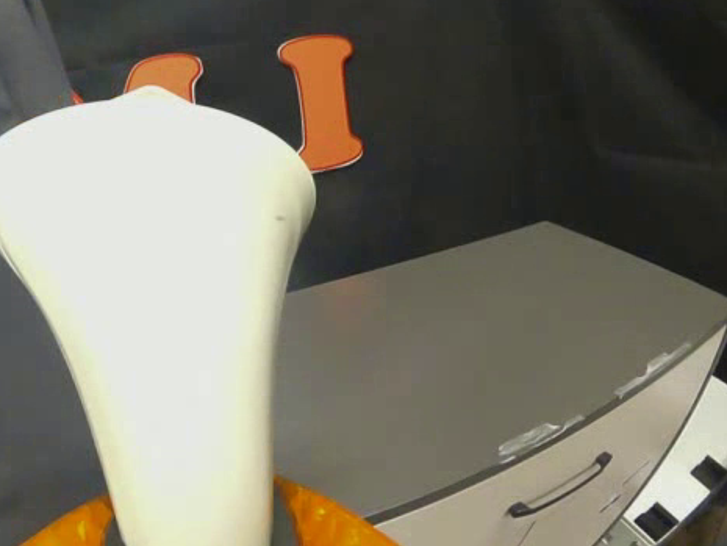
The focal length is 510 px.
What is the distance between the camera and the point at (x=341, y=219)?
46.9 in
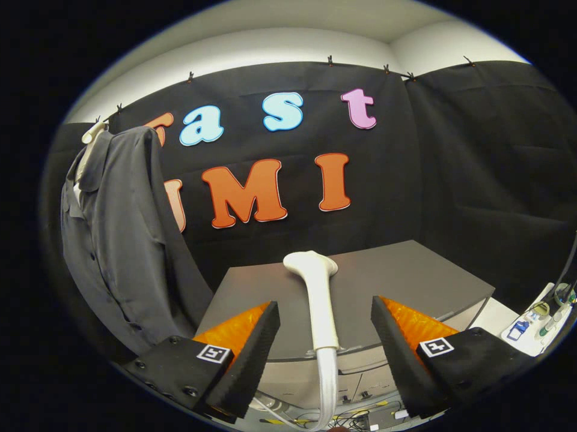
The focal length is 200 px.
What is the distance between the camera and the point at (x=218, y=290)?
16.5 in
